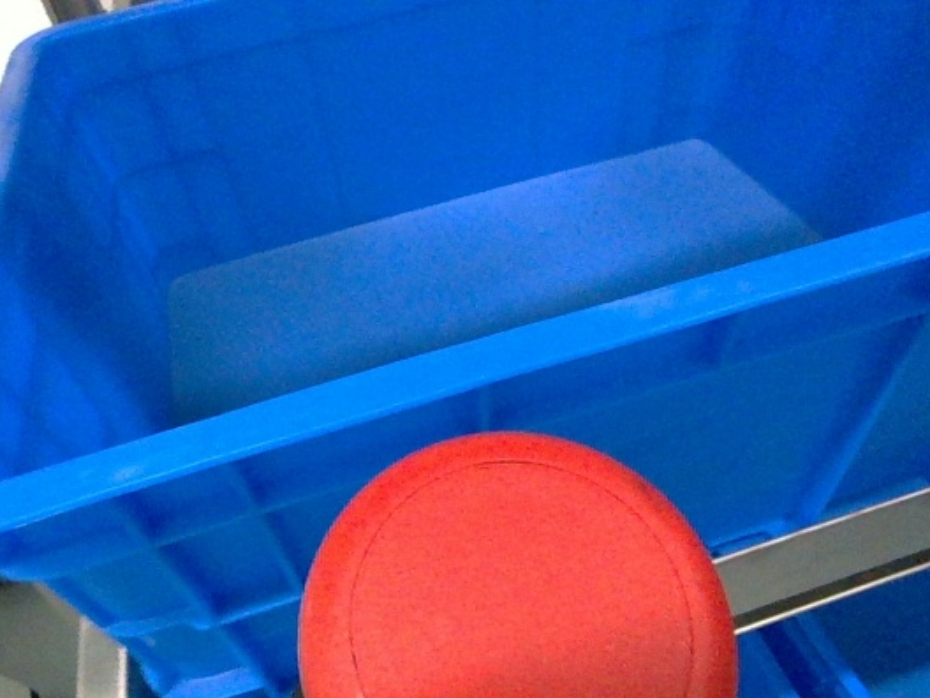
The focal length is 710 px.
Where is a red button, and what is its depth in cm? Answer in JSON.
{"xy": [520, 640], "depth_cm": 6.3}
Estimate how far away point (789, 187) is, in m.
0.460
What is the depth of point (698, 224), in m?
0.454
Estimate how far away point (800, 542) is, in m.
0.287
